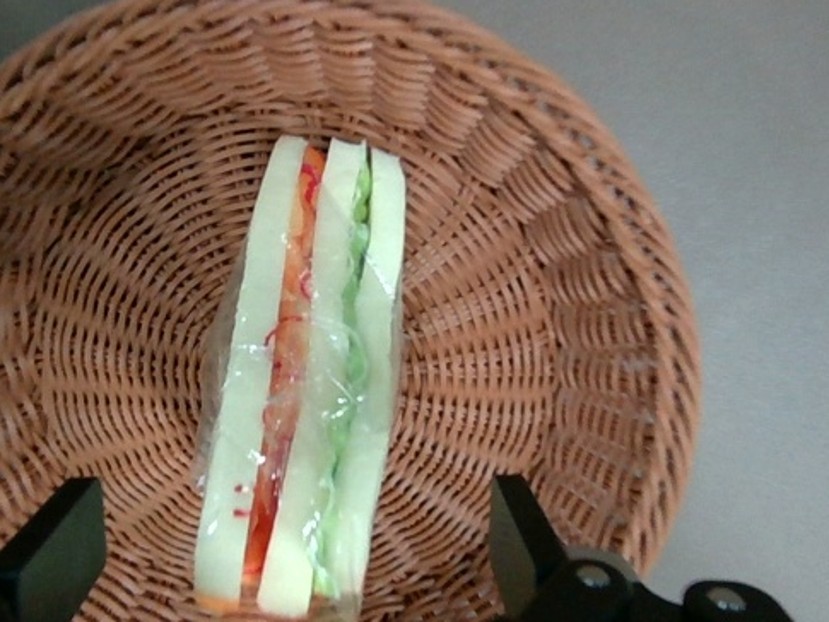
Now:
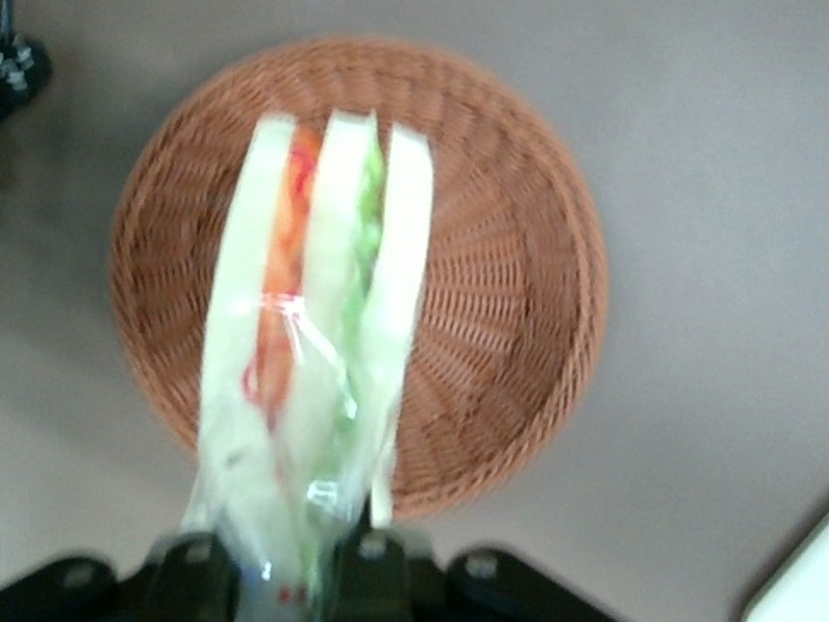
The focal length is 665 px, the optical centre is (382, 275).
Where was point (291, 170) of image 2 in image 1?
moved
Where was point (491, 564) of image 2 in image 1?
on the gripper
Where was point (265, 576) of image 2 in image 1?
moved
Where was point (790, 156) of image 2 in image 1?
out of view
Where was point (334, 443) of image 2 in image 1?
moved
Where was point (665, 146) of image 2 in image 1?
[799, 316]
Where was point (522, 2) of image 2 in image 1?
[677, 41]
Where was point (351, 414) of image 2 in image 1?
moved
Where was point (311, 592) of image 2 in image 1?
moved
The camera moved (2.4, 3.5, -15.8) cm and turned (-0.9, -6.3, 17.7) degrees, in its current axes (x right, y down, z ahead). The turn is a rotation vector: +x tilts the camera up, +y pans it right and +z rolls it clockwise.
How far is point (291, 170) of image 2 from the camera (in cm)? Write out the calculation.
Same point in image 1: it moved, so can't triangulate
Depth by eye ≈ 15.1 cm
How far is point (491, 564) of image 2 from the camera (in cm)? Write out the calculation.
Same point in image 1: it moves with the camera, so can't triangulate
Depth by eye ≈ 10.8 cm
